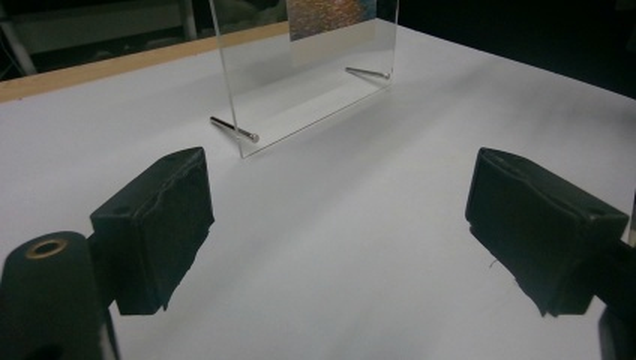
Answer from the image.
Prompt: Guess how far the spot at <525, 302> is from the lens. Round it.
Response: roughly 8 inches

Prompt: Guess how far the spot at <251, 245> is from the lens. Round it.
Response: roughly 9 inches

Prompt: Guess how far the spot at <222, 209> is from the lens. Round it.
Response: roughly 9 inches

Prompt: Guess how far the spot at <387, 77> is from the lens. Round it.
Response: roughly 17 inches

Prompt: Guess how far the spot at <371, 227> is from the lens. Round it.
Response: roughly 9 inches

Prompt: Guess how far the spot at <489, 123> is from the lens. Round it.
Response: roughly 15 inches

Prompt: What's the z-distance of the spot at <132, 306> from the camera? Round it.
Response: roughly 3 inches

